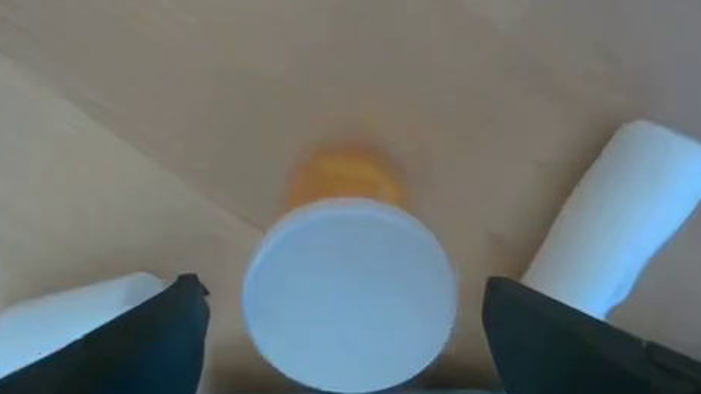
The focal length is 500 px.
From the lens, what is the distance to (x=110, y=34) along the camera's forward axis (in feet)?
0.473

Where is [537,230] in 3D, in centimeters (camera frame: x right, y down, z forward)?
(6.1, 1.1, 16.7)

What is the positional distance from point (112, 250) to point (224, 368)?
61 millimetres

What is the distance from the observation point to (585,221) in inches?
6.06

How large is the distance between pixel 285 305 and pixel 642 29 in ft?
0.420

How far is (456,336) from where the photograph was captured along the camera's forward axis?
0.586ft

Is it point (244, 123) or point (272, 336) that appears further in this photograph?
point (244, 123)

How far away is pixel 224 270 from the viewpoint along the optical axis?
16.9 centimetres

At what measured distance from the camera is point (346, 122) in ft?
0.506

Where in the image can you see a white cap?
(349,295)

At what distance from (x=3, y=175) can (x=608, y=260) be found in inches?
7.66

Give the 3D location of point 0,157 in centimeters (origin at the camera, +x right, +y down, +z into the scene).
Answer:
(-11.8, -1.3, 15.5)

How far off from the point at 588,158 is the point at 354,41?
8.1cm

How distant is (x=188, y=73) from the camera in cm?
14.9

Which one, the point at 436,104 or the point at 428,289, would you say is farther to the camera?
the point at 436,104

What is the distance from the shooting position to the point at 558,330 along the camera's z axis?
0.268 ft

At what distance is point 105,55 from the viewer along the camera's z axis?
0.480 feet
